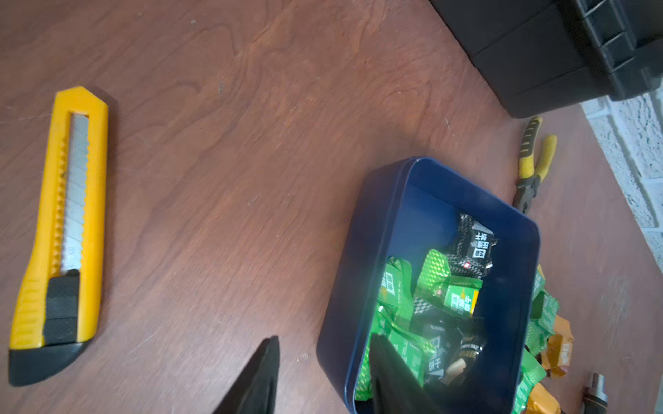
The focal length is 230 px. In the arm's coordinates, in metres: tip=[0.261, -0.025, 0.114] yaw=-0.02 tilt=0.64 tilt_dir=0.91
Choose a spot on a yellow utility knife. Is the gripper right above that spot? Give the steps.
Yellow utility knife: at (56, 314)
Spot straight below the gripper: (276, 281)
Offset right in the image ≈ -0.124 m
Offset up in the image ≈ 0.000 m
Image right, in the arm's axes = (cos(yaw), sin(yaw)) = (cos(-0.02), sin(-0.02)) = (1.000, -0.020)
Image up, in the arm's axes = (-sin(yaw), cos(yaw)) = (0.020, 1.000)
Move = offset right × image right + offset up × image up = -0.124 × (1.000, -0.020) + 0.000 × (0.020, 1.000) = (-0.124, 0.002) m
Target = tip + move = (0.261, -0.025) + (-0.124, 0.002) = (0.137, -0.023) m
Length of the move = √((-0.124)² + 0.002²) = 0.124 m
Lined up (within 0.02 m)? 0.124 ≥ 0.02, so no
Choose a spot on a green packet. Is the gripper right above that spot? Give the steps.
Green packet: at (532, 371)
Spot straight below the gripper: (276, 281)
Offset right in the image ≈ 0.335 m
Offset up in the image ≈ -0.142 m
Image right, in the arm's axes = (cos(yaw), sin(yaw)) = (cos(-0.02), sin(-0.02)) = (1.000, -0.020)
Image up, in the arm's axes = (-sin(yaw), cos(yaw)) = (0.020, 1.000)
Move = offset right × image right + offset up × image up = 0.335 × (1.000, -0.020) + (-0.142) × (0.020, 1.000) = (0.332, -0.149) m
Target = tip + move = (0.261, -0.025) + (0.332, -0.149) = (0.593, -0.174) m
Length of the move = √(0.332² + (-0.149)²) = 0.364 m
Lined up (within 0.02 m)? 0.364 ≥ 0.02, so no
